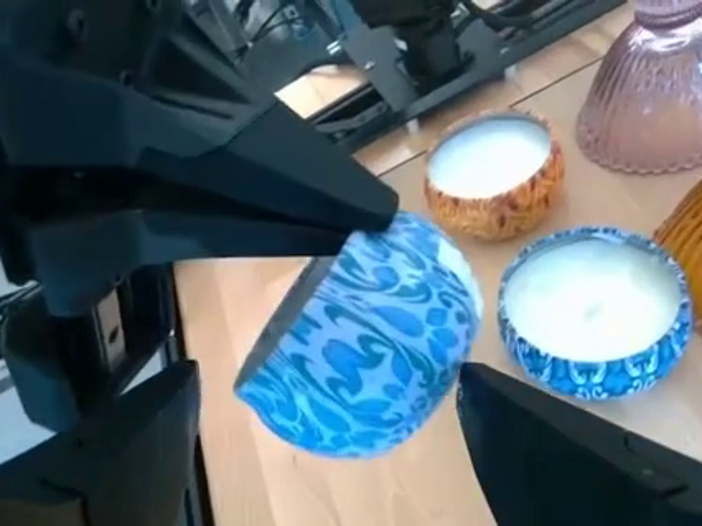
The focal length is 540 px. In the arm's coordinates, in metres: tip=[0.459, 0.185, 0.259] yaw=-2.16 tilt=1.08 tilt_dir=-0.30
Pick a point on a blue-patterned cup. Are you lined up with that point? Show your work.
Blue-patterned cup: at (361, 348)
Spot straight below the gripper: (335, 385)
Gap right in the image ≈ 0.009 m
Gap up in the image ≈ 0.001 m
Image right, in the arm's axes = (cos(yaw), sin(yaw)) = (cos(-2.16), sin(-2.16)) = (-0.556, -0.831)
Image up, in the arm's axes = (-sin(yaw), cos(yaw)) = (0.831, -0.556)
Move = gap right · image right + gap up · image up = 0.009 · (-0.556, -0.831) + 0.001 · (0.831, -0.556) = (-0.004, -0.008) m
New position = tip + move = (0.459, 0.185) + (-0.004, -0.008) = (0.455, 0.177) m
Distance to move = √((-0.004)² + (-0.008)²) = 0.009 m
Lined up (within 0.02 m)? 0.009 < 0.02, so yes
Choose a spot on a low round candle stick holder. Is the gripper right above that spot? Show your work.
Low round candle stick holder: at (595, 307)
Spot straight below the gripper: (335, 385)
Gap right in the image ≈ 0.062 m
Gap up in the image ≈ 0.061 m
Image right, in the arm's axes = (cos(yaw), sin(yaw)) = (cos(-2.16), sin(-2.16)) = (-0.556, -0.831)
Image up, in the arm's axes = (-sin(yaw), cos(yaw)) = (0.831, -0.556)
Move = gap right · image right + gap up · image up = 0.062 · (-0.556, -0.831) + 0.061 · (0.831, -0.556) = (0.016, -0.085) m
New position = tip + move = (0.459, 0.185) + (0.016, -0.085) = (0.475, 0.100) m
Distance to move = √(0.016² + (-0.085)²) = 0.086 m
Lined up (within 0.02 m)? 0.086 ≥ 0.02, so no
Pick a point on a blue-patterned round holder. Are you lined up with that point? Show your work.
Blue-patterned round holder: at (607, 380)
Spot straight below the gripper: (335, 385)
Gap right in the image ≈ 0.057 m
Gap up in the image ≈ 0.032 m
Image right, in the arm's axes = (cos(yaw), sin(yaw)) = (cos(-2.16), sin(-2.16)) = (-0.556, -0.831)
Image up, in the arm's axes = (-sin(yaw), cos(yaw)) = (0.831, -0.556)
Move = gap right · image right + gap up · image up = 0.057 · (-0.556, -0.831) + 0.032 · (0.831, -0.556) = (-0.005, -0.065) m
New position = tip + move = (0.459, 0.185) + (-0.005, -0.065) = (0.454, 0.120) m
Distance to move = √((-0.005)² + (-0.065)²) = 0.065 m
Lined up (within 0.02 m)? 0.065 ≥ 0.02, so no
